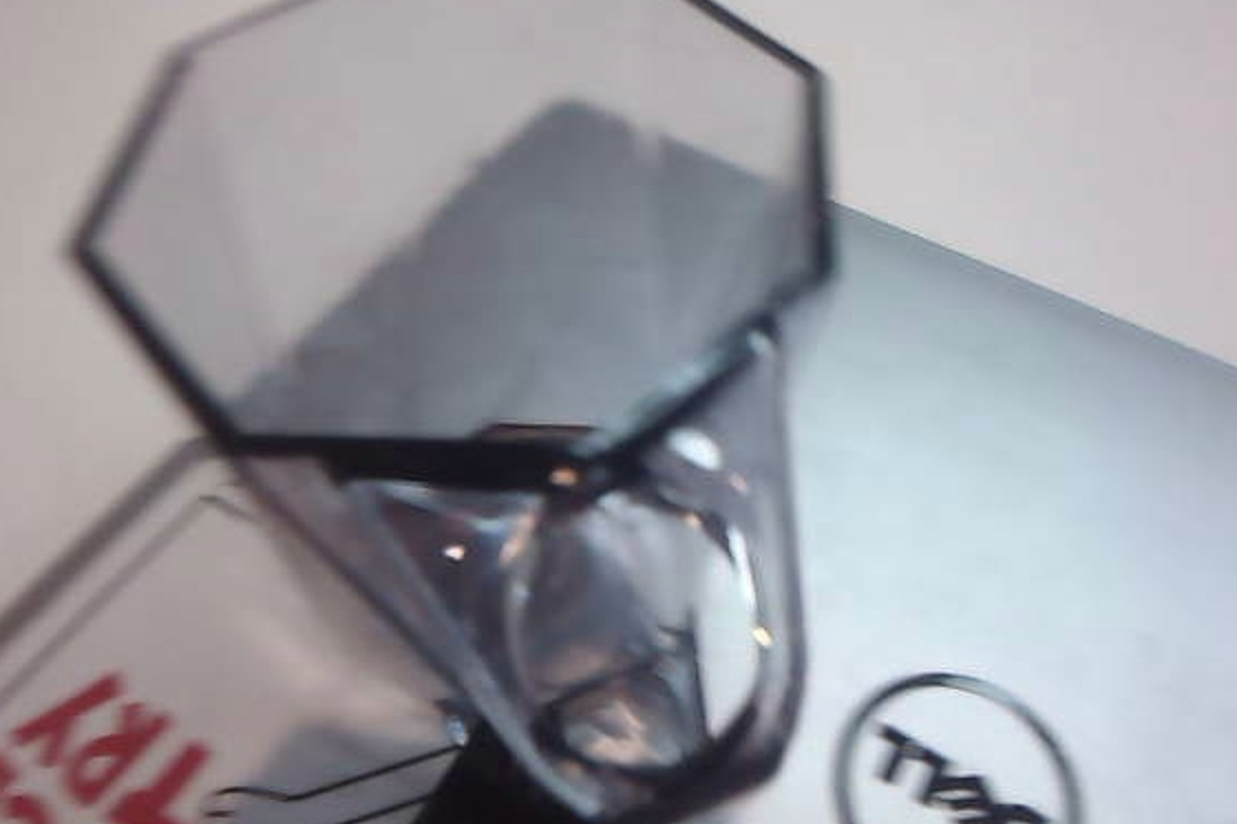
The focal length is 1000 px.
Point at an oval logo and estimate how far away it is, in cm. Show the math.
Location: (955, 787)
Edges: (836, 783), (1074, 783)
Size in the image = 1074 - 836 = 238 px
Real size ≈ 4.0 cm
Depth = focal length × real size / size in the image = 1000 × 4.0 / 238 = 16.8 cm
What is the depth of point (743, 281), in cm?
23.7
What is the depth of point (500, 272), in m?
0.241
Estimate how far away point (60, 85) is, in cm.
31.0
